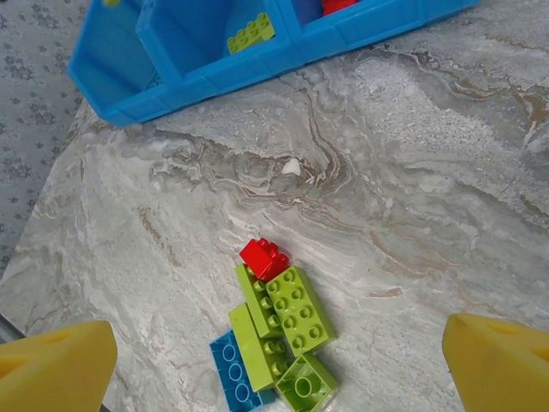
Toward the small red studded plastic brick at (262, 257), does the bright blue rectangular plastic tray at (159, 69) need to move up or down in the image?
down

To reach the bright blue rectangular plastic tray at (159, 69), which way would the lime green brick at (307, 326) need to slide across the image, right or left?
left

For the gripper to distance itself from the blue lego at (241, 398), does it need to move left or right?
right

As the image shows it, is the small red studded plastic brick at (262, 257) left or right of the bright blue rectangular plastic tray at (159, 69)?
right

